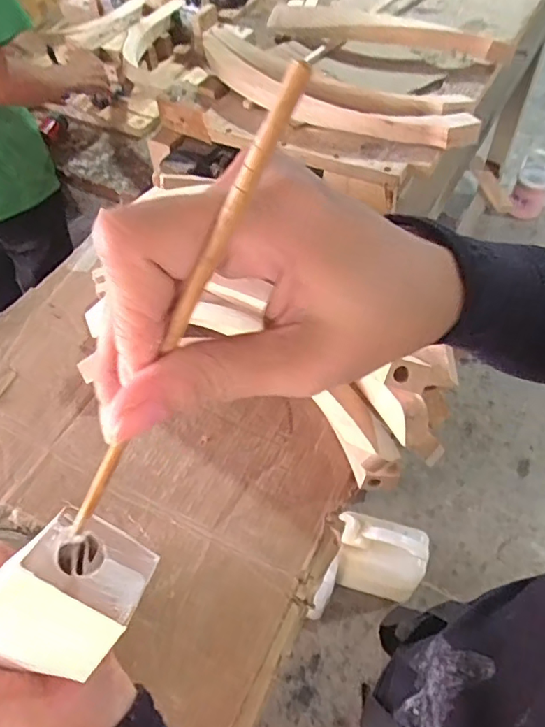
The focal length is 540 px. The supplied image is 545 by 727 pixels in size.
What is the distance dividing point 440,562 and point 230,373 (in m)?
1.35

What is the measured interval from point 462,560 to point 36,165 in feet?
4.34

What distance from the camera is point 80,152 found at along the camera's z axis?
1.15m

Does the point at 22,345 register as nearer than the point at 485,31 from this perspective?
Yes

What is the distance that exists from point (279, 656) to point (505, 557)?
977 mm

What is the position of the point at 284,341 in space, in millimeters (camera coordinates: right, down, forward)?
(4, -7, 164)

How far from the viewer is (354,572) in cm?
119.3

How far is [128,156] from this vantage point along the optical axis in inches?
44.57

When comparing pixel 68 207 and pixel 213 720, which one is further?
pixel 68 207

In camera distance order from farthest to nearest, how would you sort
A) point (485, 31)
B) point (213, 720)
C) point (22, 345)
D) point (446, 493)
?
point (446, 493) → point (485, 31) → point (22, 345) → point (213, 720)

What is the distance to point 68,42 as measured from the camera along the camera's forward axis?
1.23 meters

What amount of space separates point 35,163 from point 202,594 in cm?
88.1

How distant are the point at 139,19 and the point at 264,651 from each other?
1.37m

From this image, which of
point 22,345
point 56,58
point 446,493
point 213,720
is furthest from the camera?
point 446,493

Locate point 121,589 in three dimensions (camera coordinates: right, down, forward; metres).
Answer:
(-0.056, 0.084, 0.198)

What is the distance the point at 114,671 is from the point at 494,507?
4.485 ft

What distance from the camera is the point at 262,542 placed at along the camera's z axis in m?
0.64

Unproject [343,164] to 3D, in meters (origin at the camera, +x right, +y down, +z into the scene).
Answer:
(0.106, -0.297, 0.801)

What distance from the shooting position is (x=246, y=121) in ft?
2.90

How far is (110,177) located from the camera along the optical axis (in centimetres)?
108.7

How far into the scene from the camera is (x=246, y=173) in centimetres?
12.3

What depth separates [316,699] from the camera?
1.20m

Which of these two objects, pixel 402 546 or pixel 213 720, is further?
pixel 402 546
